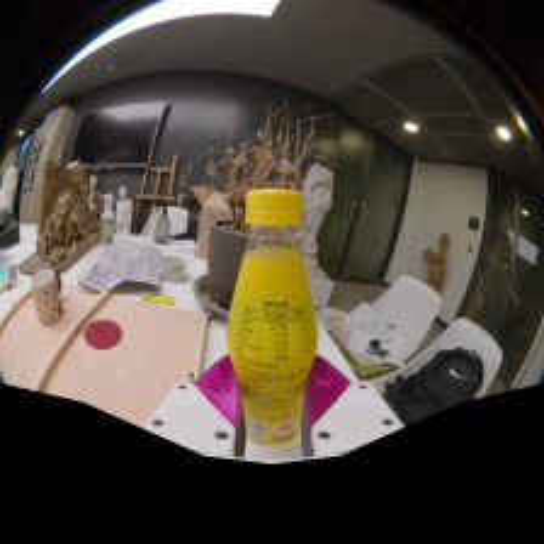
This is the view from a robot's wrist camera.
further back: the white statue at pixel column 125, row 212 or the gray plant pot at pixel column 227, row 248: The white statue
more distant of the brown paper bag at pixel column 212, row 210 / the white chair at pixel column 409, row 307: The white chair
